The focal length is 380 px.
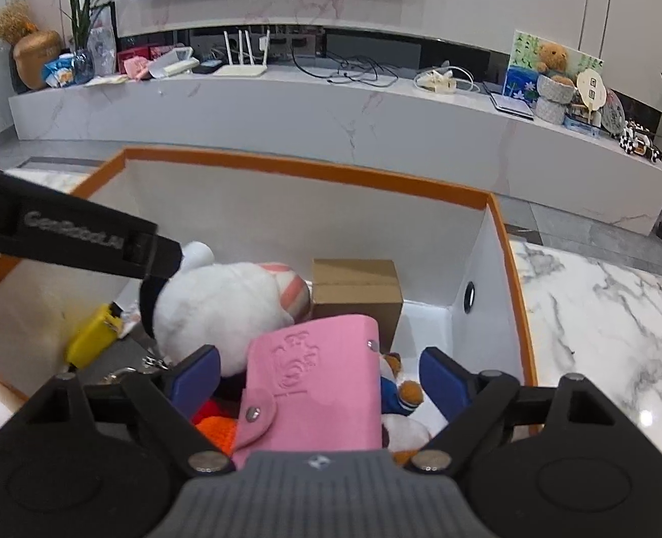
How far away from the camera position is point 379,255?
284 millimetres

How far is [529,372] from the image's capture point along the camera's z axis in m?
0.137

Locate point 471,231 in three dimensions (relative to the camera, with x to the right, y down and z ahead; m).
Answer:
(0.102, -0.027, 0.260)

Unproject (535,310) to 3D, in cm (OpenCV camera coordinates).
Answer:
(19.7, 4.1, 32.6)

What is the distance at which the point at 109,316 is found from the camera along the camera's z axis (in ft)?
0.831

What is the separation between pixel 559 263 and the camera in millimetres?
384

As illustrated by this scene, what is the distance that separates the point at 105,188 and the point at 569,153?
1.476m

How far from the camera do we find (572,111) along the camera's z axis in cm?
122.6

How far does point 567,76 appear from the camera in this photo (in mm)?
1180

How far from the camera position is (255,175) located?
0.264 m

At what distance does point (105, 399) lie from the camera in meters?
0.074

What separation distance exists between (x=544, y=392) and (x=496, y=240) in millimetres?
156

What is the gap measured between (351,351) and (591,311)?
0.985 feet

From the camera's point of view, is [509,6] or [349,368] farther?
[509,6]

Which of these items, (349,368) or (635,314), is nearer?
(349,368)

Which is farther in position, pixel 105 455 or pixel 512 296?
pixel 512 296

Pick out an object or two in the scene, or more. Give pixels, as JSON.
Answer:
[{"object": "pink card wallet", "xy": [315, 386]}]

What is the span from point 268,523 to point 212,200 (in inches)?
10.58
